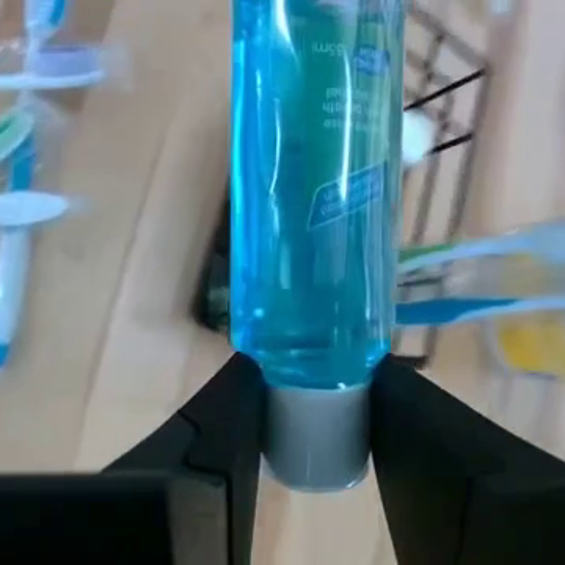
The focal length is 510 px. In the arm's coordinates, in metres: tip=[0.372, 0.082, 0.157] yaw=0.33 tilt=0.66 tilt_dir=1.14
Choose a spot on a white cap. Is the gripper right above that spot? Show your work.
White cap: at (316, 418)
Spot straight below the gripper: (126, 350)
Error right in the picture: about -0.010 m (measured parallel to the ground, though from here the point appears right of the landing spot)
Error up in the picture: about -0.007 m
Picture right, in the arm's axes = (cos(yaw), sin(yaw)) = (cos(0.33), sin(0.33)) = (0.946, 0.324)
Picture up, in the arm's axes = (-sin(yaw), cos(yaw)) = (-0.324, 0.946)
Move = error right * picture right + error up * picture up = -0.010 * (0.946, 0.324) + (-0.007) * (-0.324, 0.946) = (-0.007, -0.010) m
New position = tip + move = (0.372, 0.082) + (-0.007, -0.010) = (0.365, 0.072) m
Distance to move = sqrt((-0.007)^2 + (-0.010)^2) = 0.012 m
Lined up (within 0.02 m)? 0.012 < 0.02, so yes
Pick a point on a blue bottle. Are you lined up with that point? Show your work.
Blue bottle: at (319, 52)
Spot straight below the gripper: (126, 350)
Error right in the picture: about -0.017 m (measured parallel to the ground, though from here the point appears right of the landing spot)
Error up in the picture: about 0.053 m
Picture right, in the arm's axes = (cos(yaw), sin(yaw)) = (cos(0.33), sin(0.33)) = (0.946, 0.324)
Picture up, in the arm's axes = (-sin(yaw), cos(yaw)) = (-0.324, 0.946)
Move = error right * picture right + error up * picture up = -0.017 * (0.946, 0.324) + 0.053 * (-0.324, 0.946) = (-0.033, 0.045) m
New position = tip + move = (0.372, 0.082) + (-0.033, 0.045) = (0.339, 0.127) m
Distance to move = sqrt((-0.033)^2 + 0.045^2) = 0.056 m
Lined up (within 0.02 m)? 0.056 >= 0.02, so no
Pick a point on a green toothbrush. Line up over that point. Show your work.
Green toothbrush: at (2, 135)
Spot straight below the gripper: (126, 350)
Error right in the picture: about -0.061 m
Error up in the picture: about 0.096 m
Picture right, in the arm's axes = (cos(yaw), sin(yaw)) = (cos(0.33), sin(0.33)) = (0.946, 0.324)
Picture up, in the arm's axes = (-sin(yaw), cos(yaw)) = (-0.324, 0.946)
Move = error right * picture right + error up * picture up = -0.061 * (0.946, 0.324) + 0.096 * (-0.324, 0.946) = (-0.089, 0.071) m
New position = tip + move = (0.372, 0.082) + (-0.089, 0.071) = (0.283, 0.153) m
Distance to move = sqrt((-0.089)^2 + 0.071^2) = 0.114 m
Lined up before the move (within 0.02 m)? 0.114 >= 0.02, so no
